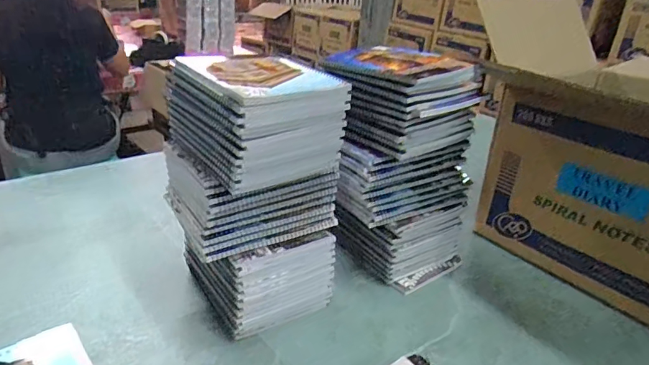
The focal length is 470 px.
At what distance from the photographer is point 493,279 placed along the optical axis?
0.824 m

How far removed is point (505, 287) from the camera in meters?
0.809

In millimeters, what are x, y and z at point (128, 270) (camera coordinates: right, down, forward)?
(-324, 147, 777)

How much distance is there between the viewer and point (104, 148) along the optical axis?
1.869 meters

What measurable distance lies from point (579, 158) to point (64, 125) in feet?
5.559

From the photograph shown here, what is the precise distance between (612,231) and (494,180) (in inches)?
8.52

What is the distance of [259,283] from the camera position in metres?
0.625

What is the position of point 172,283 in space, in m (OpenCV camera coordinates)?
(-0.240, 0.160, 0.739)

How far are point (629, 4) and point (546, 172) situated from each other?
158.7cm

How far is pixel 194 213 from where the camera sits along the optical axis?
615 millimetres

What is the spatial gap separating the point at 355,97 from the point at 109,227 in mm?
560

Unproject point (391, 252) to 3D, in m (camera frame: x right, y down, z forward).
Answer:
(0.105, 0.110, 0.739)

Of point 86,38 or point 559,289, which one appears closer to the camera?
point 559,289

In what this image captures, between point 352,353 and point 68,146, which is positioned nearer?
point 352,353

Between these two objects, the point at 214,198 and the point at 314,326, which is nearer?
the point at 214,198

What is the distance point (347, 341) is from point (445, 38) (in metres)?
2.384

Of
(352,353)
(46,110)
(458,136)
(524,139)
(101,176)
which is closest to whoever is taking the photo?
(352,353)

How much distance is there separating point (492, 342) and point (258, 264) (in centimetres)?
35.3

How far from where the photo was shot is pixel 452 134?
2.404 ft

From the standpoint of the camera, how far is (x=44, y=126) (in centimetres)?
172.3

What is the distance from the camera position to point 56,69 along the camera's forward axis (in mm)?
1676

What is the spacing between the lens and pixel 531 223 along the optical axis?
84.3 centimetres

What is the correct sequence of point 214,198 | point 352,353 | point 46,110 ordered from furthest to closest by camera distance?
point 46,110 > point 352,353 > point 214,198
